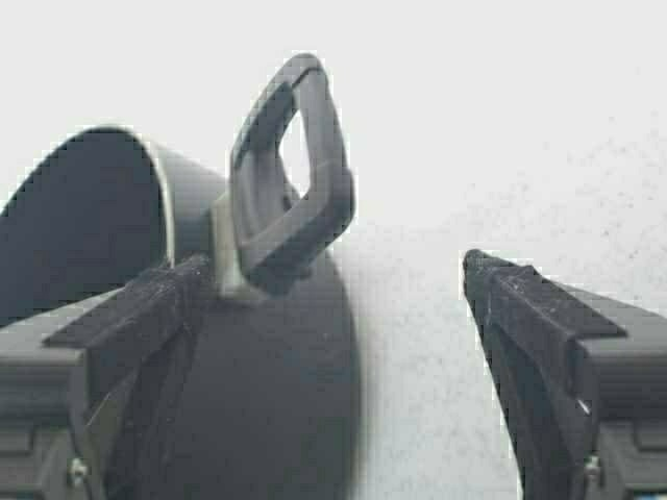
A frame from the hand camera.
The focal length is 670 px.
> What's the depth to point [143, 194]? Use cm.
About 38.0 centimeters from the camera.
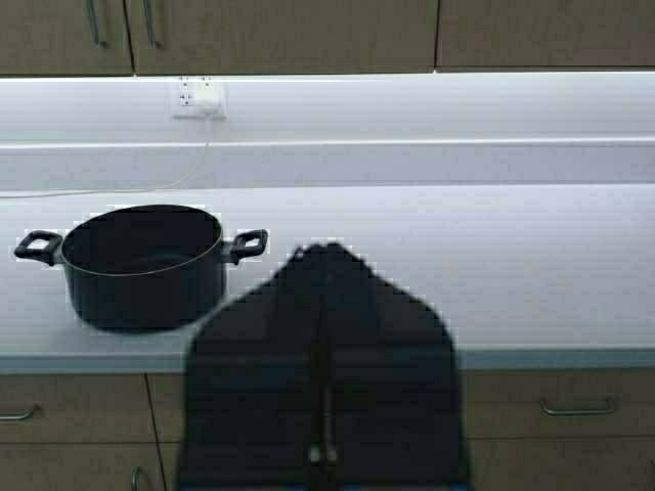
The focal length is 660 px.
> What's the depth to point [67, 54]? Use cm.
About 83.4 centimeters from the camera.
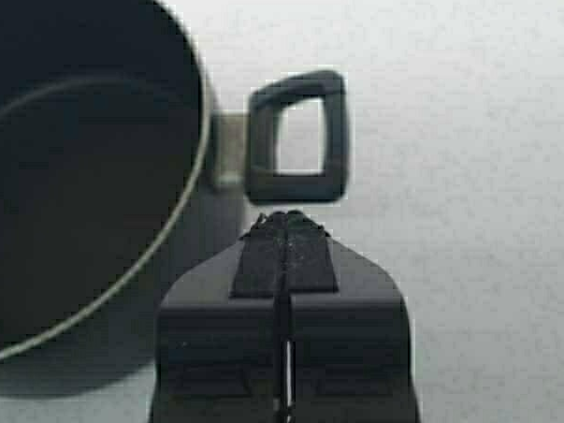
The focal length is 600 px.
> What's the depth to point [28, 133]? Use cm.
About 35.3 centimeters from the camera.
